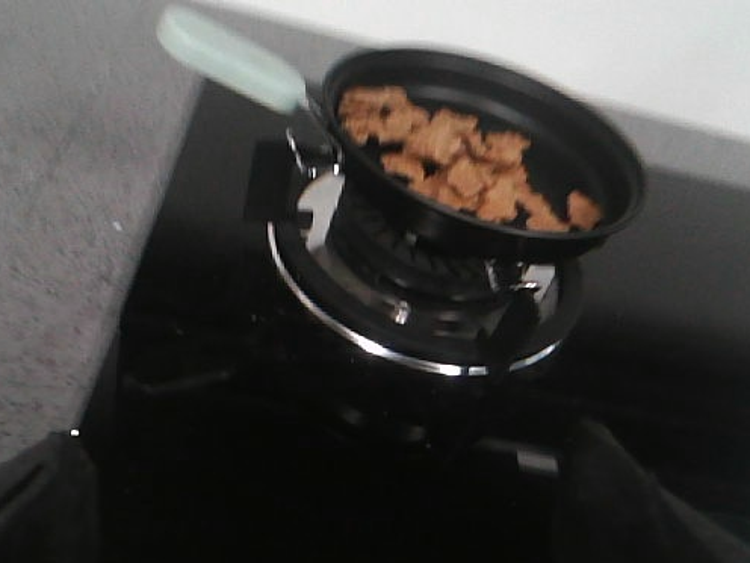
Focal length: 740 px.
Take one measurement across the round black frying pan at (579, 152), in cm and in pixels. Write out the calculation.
Physical size ≈ 21.7 cm
Edge pixels: (160, 42), (630, 218)
Apparent size = √((630 - 160)² + (218 - 42)²) = 502 px
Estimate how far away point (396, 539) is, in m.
0.295
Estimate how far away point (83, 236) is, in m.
0.372
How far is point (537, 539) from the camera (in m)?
0.313
